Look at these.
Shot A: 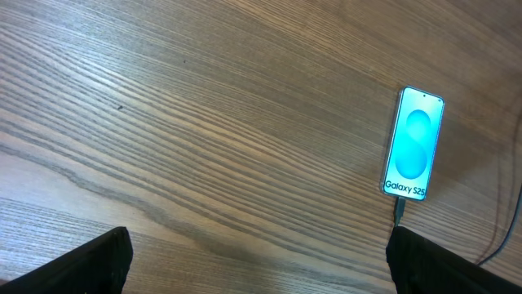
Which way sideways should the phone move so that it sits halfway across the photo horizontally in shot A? left
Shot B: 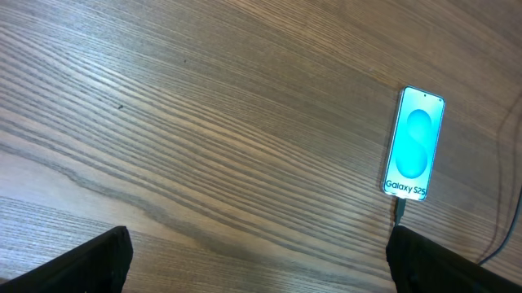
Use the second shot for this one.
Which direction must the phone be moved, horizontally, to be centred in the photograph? left
